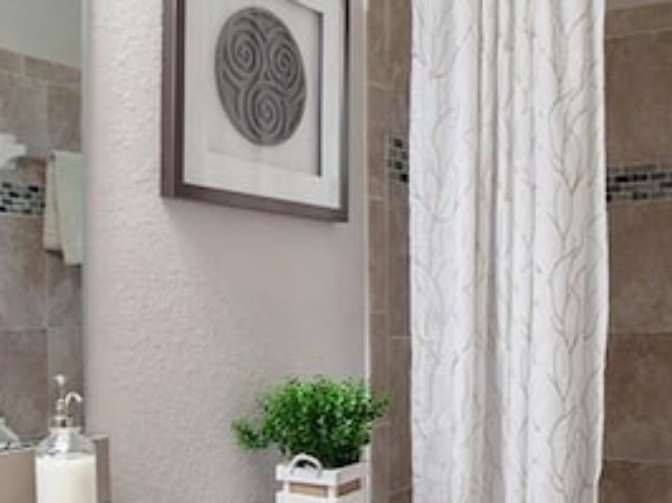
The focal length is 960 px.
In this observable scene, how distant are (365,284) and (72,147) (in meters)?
0.94

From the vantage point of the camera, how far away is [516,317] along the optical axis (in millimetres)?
1956

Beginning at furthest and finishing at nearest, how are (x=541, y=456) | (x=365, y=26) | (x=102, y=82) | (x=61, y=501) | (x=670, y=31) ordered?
(x=670, y=31), (x=365, y=26), (x=541, y=456), (x=102, y=82), (x=61, y=501)

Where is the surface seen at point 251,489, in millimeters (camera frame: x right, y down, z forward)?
(-166, 463, 1861)

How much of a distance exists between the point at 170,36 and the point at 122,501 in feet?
2.58

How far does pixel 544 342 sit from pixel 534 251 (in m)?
0.18

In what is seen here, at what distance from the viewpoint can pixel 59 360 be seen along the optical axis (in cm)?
144

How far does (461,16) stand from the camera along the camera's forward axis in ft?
6.77

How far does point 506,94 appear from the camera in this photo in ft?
6.60

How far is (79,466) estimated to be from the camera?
1.29m

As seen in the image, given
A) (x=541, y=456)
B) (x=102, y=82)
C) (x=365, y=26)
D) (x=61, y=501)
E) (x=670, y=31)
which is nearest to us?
(x=61, y=501)

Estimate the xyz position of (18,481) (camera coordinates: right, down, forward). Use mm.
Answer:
(-450, 326, 1345)

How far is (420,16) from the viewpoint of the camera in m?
2.13

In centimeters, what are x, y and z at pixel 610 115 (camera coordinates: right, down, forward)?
(83, -41, 295)

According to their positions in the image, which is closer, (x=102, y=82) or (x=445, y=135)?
(x=102, y=82)

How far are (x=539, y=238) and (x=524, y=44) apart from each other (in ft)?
1.33

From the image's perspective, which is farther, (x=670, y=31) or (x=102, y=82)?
(x=670, y=31)

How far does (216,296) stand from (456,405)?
0.58 m

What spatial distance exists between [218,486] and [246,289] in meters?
0.38

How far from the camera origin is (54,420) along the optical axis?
53.0 inches

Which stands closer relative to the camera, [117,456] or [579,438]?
[117,456]

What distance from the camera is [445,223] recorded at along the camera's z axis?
2.07m

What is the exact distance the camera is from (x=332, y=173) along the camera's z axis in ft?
6.90
